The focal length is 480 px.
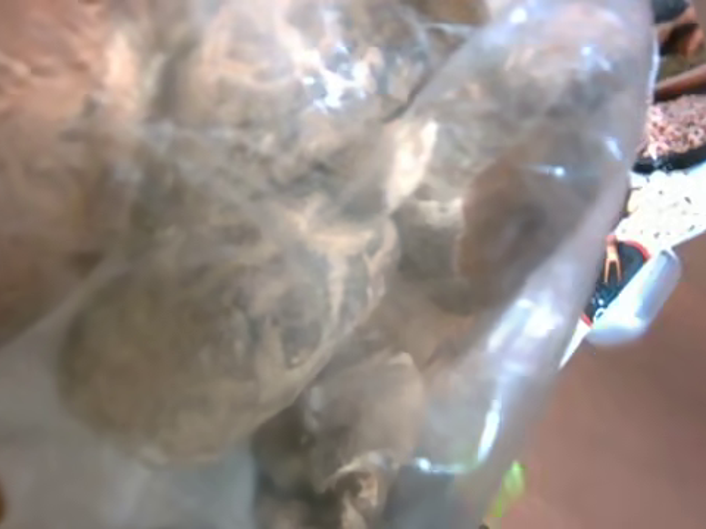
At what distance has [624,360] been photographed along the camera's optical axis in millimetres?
624

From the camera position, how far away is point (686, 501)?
1.931 ft

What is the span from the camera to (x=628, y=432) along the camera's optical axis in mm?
591

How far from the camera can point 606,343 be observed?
0.61 meters

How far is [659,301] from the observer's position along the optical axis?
57.7cm

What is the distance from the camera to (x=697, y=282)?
0.71 metres

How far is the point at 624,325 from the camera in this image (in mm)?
565

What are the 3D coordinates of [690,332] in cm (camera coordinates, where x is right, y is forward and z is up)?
(45.3, 67.7, -9.3)

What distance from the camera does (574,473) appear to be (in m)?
0.55

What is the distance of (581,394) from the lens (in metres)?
0.59
